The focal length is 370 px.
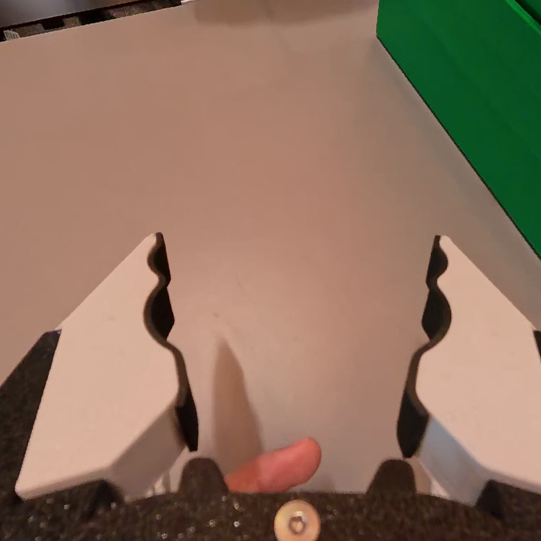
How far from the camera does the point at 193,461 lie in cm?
6.2

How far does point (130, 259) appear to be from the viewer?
117 millimetres

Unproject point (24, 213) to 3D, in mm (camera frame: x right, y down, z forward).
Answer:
(-162, -38, 264)

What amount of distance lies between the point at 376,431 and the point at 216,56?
0.318 metres

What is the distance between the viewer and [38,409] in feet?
0.241

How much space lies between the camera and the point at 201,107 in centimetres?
30.1

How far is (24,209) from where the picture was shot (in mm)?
266

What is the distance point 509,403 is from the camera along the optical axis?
6.7 cm

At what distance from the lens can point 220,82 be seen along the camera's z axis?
312mm

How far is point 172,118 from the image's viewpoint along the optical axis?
297 millimetres

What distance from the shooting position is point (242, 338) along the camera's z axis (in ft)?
0.713

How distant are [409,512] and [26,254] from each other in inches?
10.55

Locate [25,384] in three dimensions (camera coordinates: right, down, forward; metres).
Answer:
(-0.048, 0.023, 0.079)

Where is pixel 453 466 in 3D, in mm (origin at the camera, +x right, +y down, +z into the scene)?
(33, 35, 63)
